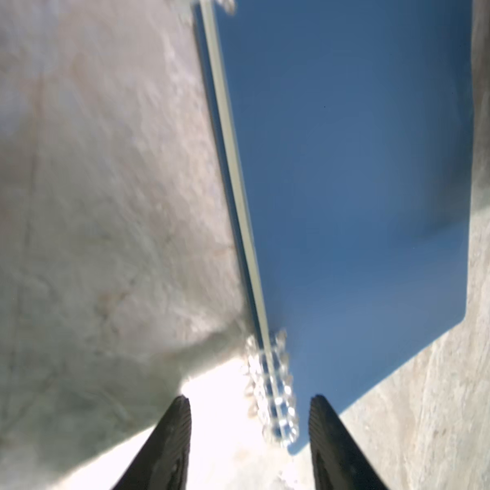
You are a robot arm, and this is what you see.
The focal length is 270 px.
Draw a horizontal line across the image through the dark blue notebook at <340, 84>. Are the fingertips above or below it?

In the image, the fingertips are below the dark blue notebook at <340, 84>.

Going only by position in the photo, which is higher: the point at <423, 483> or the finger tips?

In the photo, the finger tips appear higher than the point at <423, 483>.

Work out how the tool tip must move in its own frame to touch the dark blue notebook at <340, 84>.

0.038 m right, 0.094 m up and 0.068 m forward, relative to the hand.

